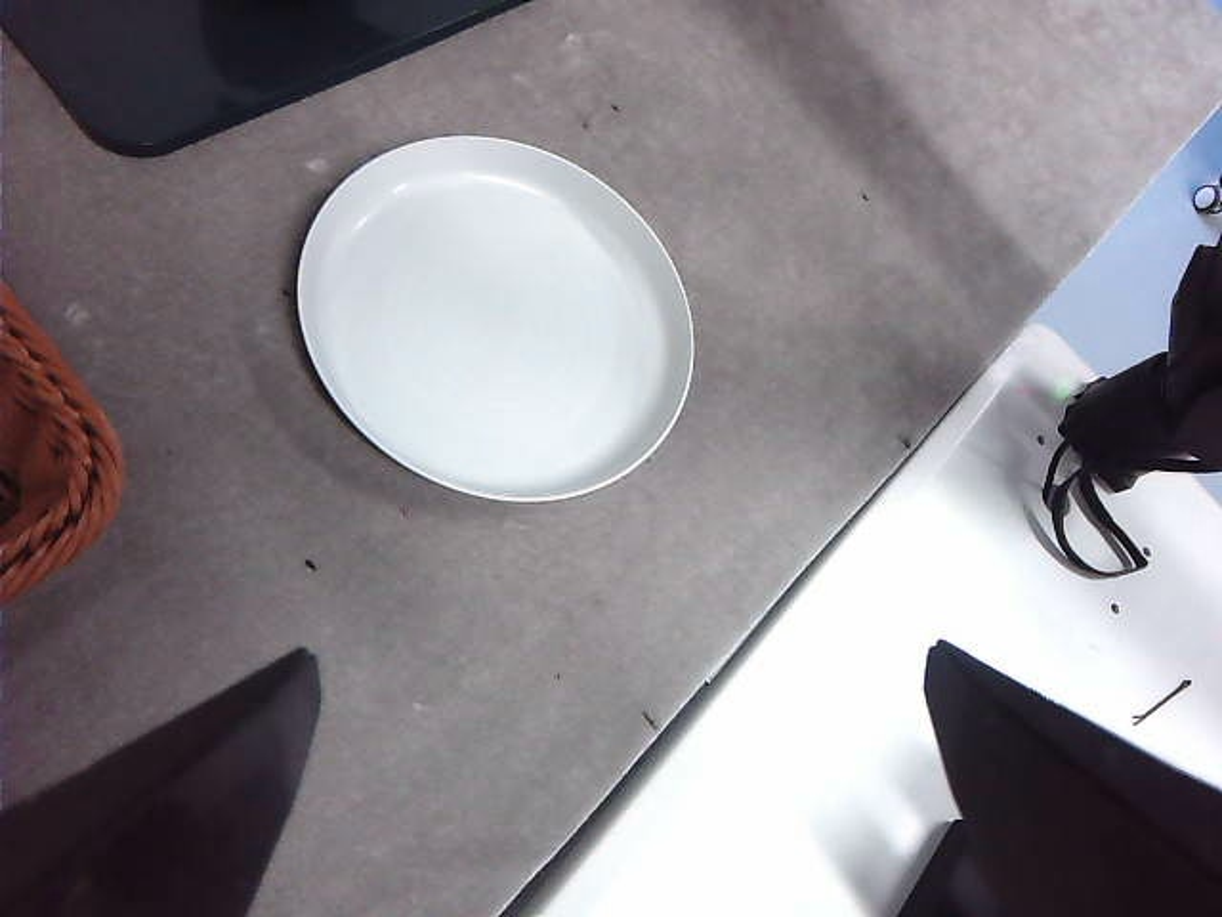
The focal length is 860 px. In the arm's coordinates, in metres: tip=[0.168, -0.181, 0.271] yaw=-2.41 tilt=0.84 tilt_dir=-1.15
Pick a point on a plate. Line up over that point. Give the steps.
Plate: pixel (497, 314)
Where the gripper would land: (424, 792)
Error right in the image ~ 0.012 m
Error up in the image ~ 0.214 m
Image right, in the arm's axes = (cos(yaw), sin(yaw)) = (cos(-2.41), sin(-2.41)) = (-0.744, -0.668)
Image up, in the arm's axes = (-sin(yaw), cos(yaw)) = (0.668, -0.744)
Move = error right * image right + error up * image up = 0.012 * (-0.744, -0.668) + 0.214 * (0.668, -0.744) = (0.134, -0.167) m
Target = tip + move = (0.168, -0.181) + (0.134, -0.167) = (0.302, -0.348) m
Length of the move = sqrt(0.134**2 + (-0.167)**2) = 0.214 m
Lined up to begin with (within 0.02 m)? 0.214 >= 0.02, so no
